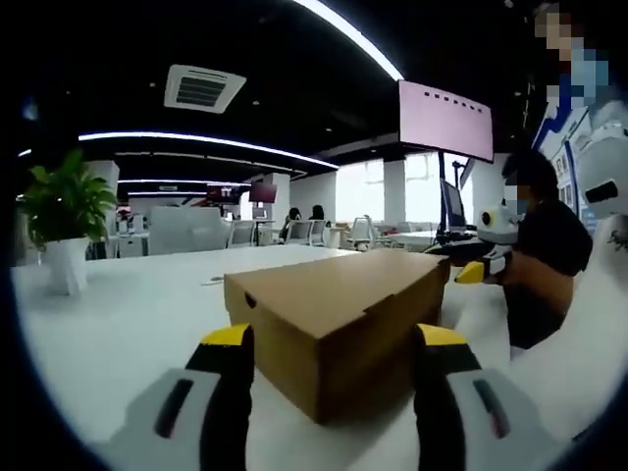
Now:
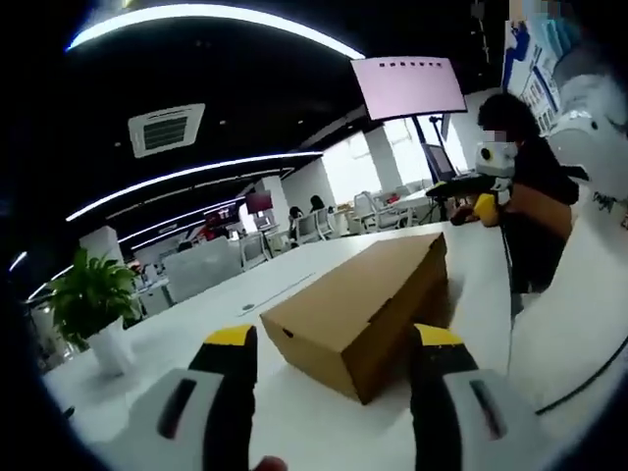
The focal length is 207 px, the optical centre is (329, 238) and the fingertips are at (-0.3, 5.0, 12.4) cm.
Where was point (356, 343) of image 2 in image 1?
[342, 333]
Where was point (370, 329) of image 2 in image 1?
[363, 322]
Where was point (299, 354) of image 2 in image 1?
[257, 338]
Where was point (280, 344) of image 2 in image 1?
[233, 311]
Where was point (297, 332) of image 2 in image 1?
[264, 301]
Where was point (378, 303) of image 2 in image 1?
[377, 297]
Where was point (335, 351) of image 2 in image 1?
[310, 336]
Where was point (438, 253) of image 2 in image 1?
[442, 276]
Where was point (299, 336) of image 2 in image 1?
[265, 306]
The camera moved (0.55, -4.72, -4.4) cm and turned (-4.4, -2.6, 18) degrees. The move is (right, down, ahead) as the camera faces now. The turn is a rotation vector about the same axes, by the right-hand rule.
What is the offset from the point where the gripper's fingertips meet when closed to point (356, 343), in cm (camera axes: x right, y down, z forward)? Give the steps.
In image 1: (342, 333)
Lens distortion: too large to triangulate
Depth by eye ~ 15.6 cm
Right of the camera ~ 2.2 cm
Down from the camera ~ 8.8 cm
Offset = (right, down, depth) - fingertips = (2.2, 8.8, 15.6) - (-0.3, 5.0, 12.4) = (2.5, 3.8, 3.2) cm
Between the fingers? no
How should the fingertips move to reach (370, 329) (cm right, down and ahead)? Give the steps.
In image 1: (363, 322)
Lens distortion: too large to triangulate
Depth by eye ~ 17.0 cm
Right of the camera ~ 3.7 cm
Down from the camera ~ 8.1 cm
Offset = (right, down, depth) - fingertips = (3.7, 8.1, 17.0) - (-0.3, 5.0, 12.4) = (4.0, 3.1, 4.6) cm
Between the fingers? no
